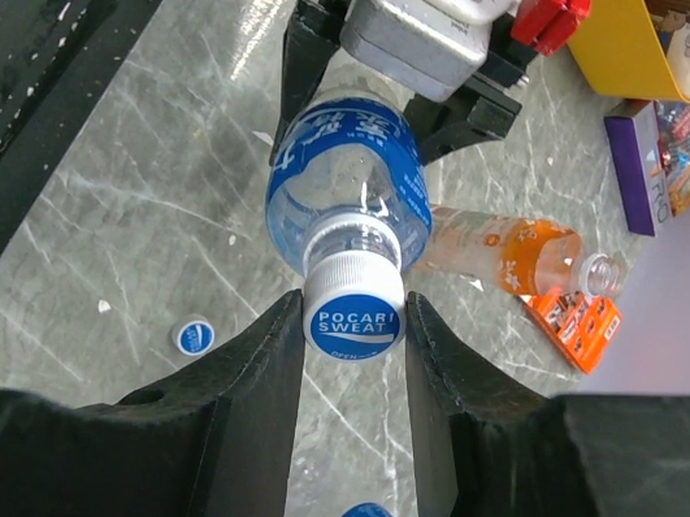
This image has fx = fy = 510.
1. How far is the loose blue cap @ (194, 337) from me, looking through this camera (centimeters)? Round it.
41
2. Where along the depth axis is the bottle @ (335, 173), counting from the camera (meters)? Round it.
0.17
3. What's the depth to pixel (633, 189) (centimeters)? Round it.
67
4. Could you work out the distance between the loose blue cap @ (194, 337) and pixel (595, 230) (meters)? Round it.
0.54
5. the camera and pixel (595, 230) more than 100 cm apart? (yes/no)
No.
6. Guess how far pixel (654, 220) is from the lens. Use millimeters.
680
